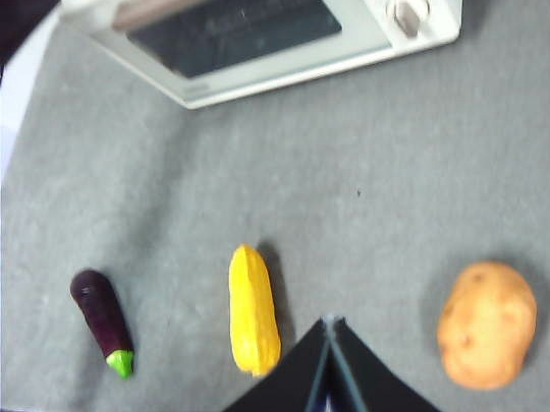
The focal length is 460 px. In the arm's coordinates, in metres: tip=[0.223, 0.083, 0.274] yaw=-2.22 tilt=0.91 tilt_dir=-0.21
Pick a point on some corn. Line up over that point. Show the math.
Corn: at (255, 331)
Spot straight below the gripper: (501, 404)
Offset right in the image ≈ -0.206 m
Offset up in the image ≈ 0.067 m
Image right, in the arm's axes = (cos(yaw), sin(yaw)) = (cos(-2.22), sin(-2.22)) = (-0.605, -0.797)
Image up, in the arm's axes = (-sin(yaw), cos(yaw)) = (0.797, -0.605)
Move = offset right · image right + offset up · image up = -0.206 · (-0.605, -0.797) + 0.067 · (0.797, -0.605) = (0.178, 0.124) m
Target = tip + move = (0.223, 0.083) + (0.178, 0.124) = (0.401, 0.207) m
Length of the move = √(0.178² + 0.124²) = 0.217 m
Lined up before moving (within 0.02 m)? 0.217 ≥ 0.02, so no
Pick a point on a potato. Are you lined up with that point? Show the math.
Potato: at (487, 320)
Spot straight below the gripper: (501, 404)
Offset right in the image ≈ 0.008 m (measured in the arm's xy plane; from this camera angle, the point appears left of the landing spot)
Offset up in the image ≈ 0.049 m
Image right, in the arm's axes = (cos(yaw), sin(yaw)) = (cos(-2.22), sin(-2.22)) = (-0.605, -0.797)
Image up, in the arm's axes = (-sin(yaw), cos(yaw)) = (0.797, -0.605)
Move = offset right · image right + offset up · image up = 0.008 · (-0.605, -0.797) + 0.049 · (0.797, -0.605) = (0.034, -0.036) m
Target = tip + move = (0.223, 0.083) + (0.034, -0.036) = (0.257, 0.047) m
Length of the move = √(0.034² + (-0.036)²) = 0.050 m
Lined up (within 0.02 m)? 0.050 ≥ 0.02, so no
